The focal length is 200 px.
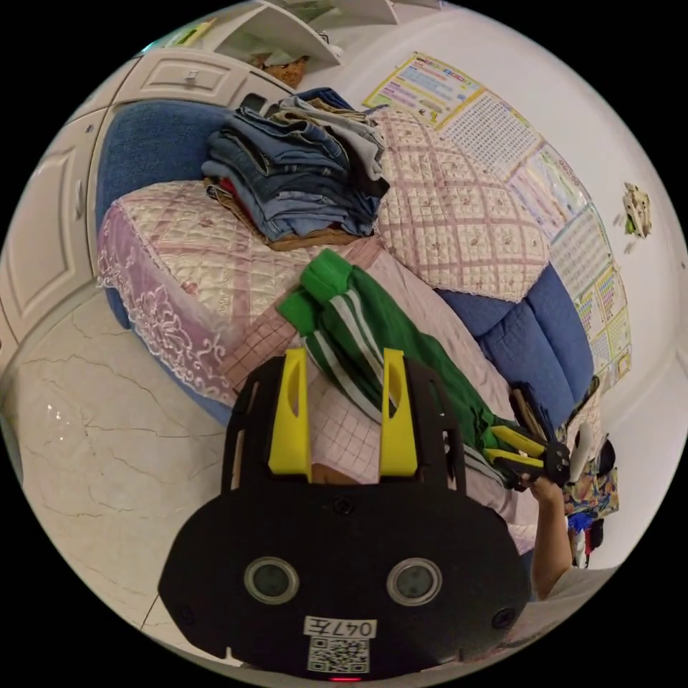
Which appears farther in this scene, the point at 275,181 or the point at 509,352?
the point at 509,352

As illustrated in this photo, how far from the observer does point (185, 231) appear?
513 millimetres

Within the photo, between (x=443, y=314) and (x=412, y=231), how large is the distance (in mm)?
657

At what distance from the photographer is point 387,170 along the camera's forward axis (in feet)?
3.723

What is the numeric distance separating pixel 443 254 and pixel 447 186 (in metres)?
0.561

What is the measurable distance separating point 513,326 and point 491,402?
856 millimetres

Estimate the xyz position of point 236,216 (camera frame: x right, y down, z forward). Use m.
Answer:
(-0.491, -0.592, 0.707)

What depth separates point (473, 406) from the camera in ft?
2.709

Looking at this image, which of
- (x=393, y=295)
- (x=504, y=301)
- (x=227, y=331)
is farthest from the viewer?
(x=504, y=301)

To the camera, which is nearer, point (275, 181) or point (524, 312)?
point (275, 181)

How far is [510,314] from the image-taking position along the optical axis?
144.9cm

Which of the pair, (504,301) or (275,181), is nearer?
(275,181)

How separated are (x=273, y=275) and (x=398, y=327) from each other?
18.66 inches

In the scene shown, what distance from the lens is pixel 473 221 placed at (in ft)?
3.808

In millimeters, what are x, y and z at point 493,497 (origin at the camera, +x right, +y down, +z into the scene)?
(640, 642, 595)

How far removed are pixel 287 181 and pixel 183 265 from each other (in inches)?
20.42

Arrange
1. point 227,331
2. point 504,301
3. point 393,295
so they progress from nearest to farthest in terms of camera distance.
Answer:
point 227,331 → point 393,295 → point 504,301

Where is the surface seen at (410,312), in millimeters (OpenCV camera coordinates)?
(333, -197, 1016)

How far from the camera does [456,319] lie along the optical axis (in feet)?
4.863

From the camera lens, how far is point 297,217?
81.1cm

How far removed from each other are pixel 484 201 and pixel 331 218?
1227 mm

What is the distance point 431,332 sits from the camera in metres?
1.045

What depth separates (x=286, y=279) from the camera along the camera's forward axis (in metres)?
0.675
